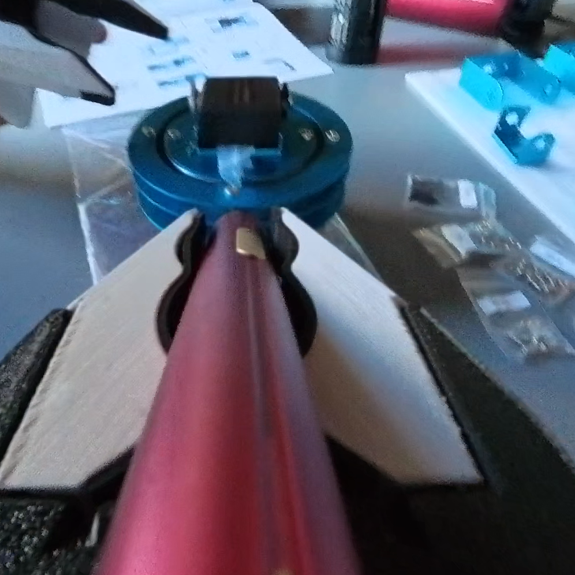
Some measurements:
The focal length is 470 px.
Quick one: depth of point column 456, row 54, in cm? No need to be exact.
about 51 centimetres
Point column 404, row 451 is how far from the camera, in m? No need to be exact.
about 0.07 metres
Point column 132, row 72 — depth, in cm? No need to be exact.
about 45 centimetres
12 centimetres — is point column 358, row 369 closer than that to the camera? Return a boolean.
true
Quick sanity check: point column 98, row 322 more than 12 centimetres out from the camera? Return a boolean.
false
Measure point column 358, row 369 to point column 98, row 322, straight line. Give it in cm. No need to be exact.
about 5 centimetres
